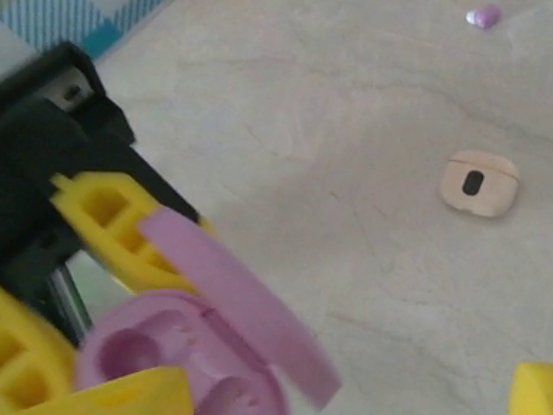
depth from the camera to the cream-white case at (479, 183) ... 37.5 cm
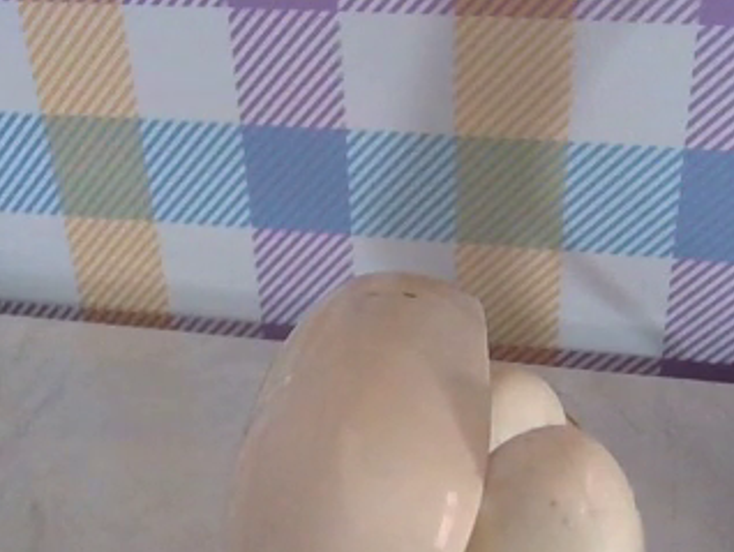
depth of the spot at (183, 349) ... 75.6 cm
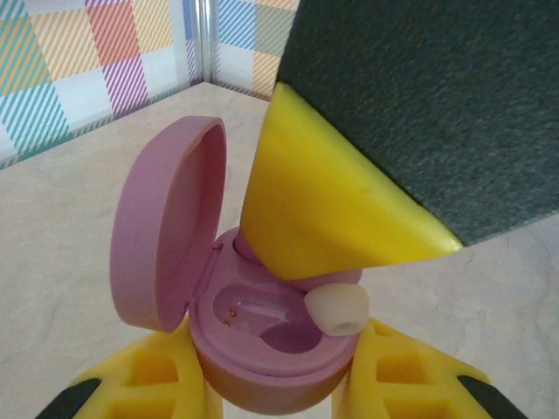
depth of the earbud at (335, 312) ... 7.2 cm
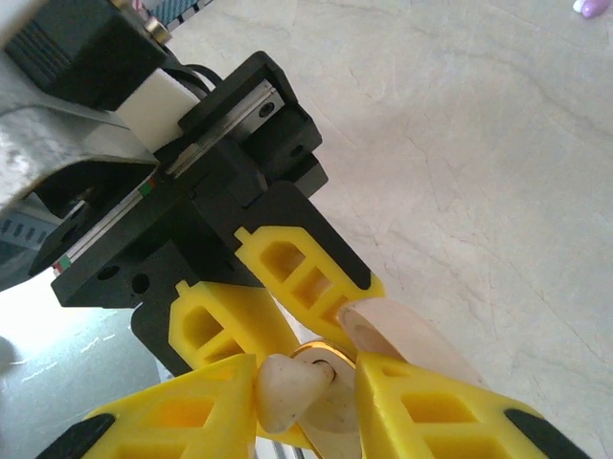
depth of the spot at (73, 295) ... 11.0 cm
